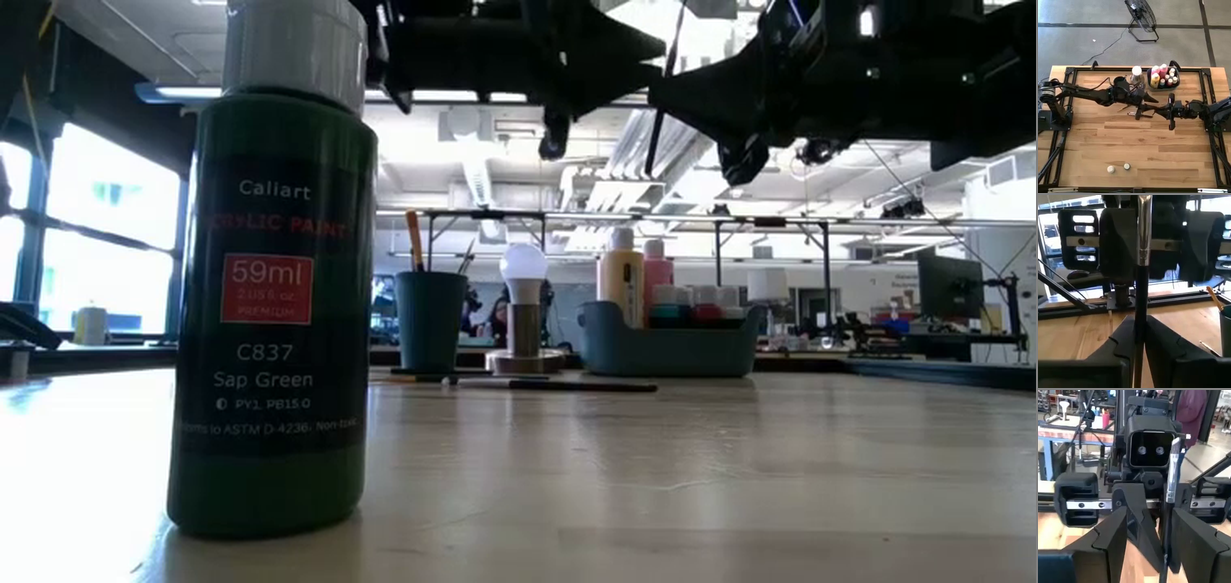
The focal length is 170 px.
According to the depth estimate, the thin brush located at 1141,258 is 8.3 centimetres from the camera.
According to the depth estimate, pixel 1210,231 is 13.5 centimetres from the camera.
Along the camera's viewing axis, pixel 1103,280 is 94.1 centimetres out.
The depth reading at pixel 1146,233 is 8.0 centimetres.
